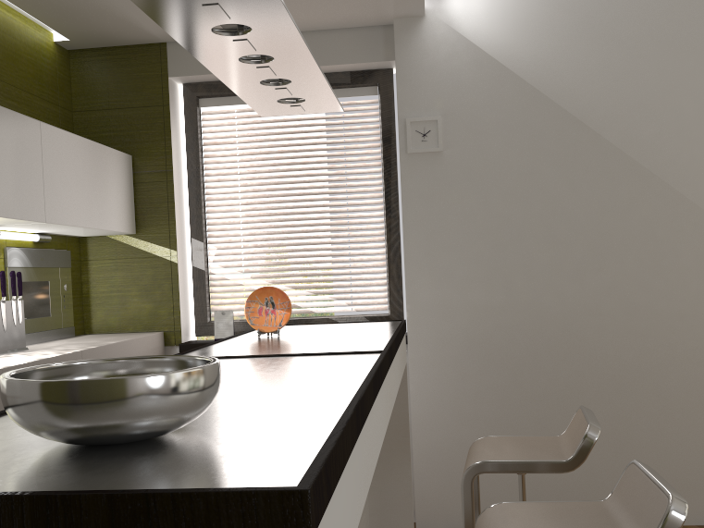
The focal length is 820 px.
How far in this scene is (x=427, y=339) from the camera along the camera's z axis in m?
4.27

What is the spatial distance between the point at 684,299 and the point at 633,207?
53 centimetres

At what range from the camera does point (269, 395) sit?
61.6 inches

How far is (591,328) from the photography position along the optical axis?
13.7 ft

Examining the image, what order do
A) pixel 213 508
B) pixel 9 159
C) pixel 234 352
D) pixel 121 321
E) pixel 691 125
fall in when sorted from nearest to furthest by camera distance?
pixel 213 508
pixel 234 352
pixel 9 159
pixel 691 125
pixel 121 321

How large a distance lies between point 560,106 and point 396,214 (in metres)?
1.03

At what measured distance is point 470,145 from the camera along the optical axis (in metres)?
4.26

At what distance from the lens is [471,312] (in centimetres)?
425

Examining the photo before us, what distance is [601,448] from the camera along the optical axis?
418 centimetres

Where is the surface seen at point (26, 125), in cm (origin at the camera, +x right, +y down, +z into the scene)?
(-133, -57, 336)

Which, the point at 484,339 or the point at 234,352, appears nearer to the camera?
the point at 234,352

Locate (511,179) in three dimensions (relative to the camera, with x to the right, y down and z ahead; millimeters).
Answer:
(817, -431, 4237)

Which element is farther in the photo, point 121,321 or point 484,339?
point 121,321

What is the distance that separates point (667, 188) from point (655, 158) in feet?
0.53

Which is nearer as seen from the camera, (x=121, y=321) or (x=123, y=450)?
(x=123, y=450)

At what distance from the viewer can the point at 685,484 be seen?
414 centimetres

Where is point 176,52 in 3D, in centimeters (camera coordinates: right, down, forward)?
(-96, -116, 453)

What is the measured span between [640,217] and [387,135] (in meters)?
1.41

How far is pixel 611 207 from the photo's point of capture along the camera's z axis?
4.18 m

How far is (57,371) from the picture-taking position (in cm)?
129

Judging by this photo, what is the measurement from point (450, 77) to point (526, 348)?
1.45m

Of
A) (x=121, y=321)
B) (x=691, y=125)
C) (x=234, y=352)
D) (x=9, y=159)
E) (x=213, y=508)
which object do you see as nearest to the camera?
(x=213, y=508)

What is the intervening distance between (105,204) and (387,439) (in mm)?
1825
